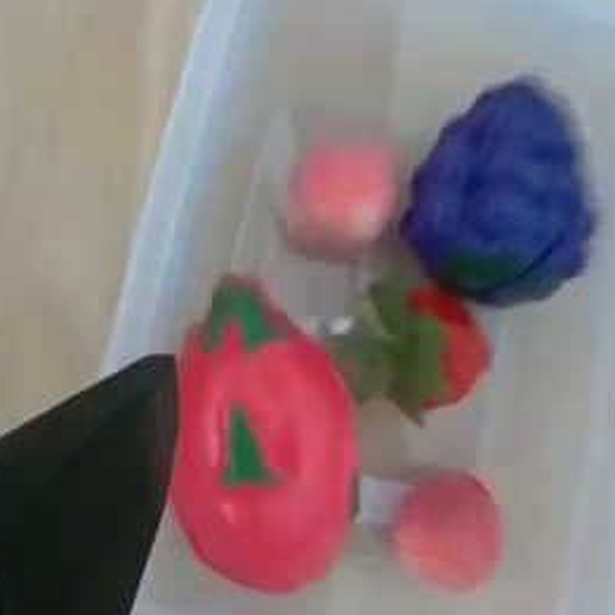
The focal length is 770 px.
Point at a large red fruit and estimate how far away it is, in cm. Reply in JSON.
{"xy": [265, 453], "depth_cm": 16.2}
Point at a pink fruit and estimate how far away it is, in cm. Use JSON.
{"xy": [448, 519], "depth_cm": 19.4}
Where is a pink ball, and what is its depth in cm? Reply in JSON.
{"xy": [342, 187], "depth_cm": 19.5}
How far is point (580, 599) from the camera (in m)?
0.22
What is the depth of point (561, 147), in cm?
19.5
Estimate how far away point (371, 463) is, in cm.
21.2
